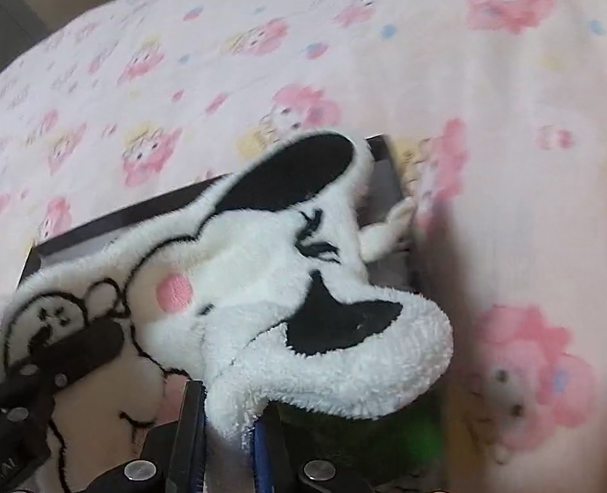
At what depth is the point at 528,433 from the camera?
0.520 feet

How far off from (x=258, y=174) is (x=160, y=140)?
32.2 cm

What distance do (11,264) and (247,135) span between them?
0.361m

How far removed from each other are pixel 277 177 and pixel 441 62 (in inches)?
8.12

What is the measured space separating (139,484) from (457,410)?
17.7 cm

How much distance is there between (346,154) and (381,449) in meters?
0.121

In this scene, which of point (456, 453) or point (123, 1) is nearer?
point (456, 453)

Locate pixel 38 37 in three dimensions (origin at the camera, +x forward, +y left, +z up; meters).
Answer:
(1.931, 1.609, 1.426)

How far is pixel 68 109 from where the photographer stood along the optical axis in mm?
592

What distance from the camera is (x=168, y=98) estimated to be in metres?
0.481

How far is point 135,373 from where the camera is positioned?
0.152 metres

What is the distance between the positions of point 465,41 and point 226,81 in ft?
0.925

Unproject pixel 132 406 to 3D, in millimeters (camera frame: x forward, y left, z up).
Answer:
(149, 71, -67)

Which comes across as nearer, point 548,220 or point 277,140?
point 548,220

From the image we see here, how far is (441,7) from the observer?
0.290m

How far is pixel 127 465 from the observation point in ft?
0.222

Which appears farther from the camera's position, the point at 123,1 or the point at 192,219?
the point at 123,1

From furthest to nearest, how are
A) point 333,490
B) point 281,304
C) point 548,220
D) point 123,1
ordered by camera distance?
point 123,1 → point 548,220 → point 281,304 → point 333,490

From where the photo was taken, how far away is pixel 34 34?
1912 mm

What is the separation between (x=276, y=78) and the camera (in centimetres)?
40.5

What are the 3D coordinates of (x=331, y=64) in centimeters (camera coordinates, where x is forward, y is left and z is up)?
(36.7, -3.4, 17.7)

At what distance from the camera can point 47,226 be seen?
1.413ft

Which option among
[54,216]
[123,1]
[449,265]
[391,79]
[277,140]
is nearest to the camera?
[449,265]
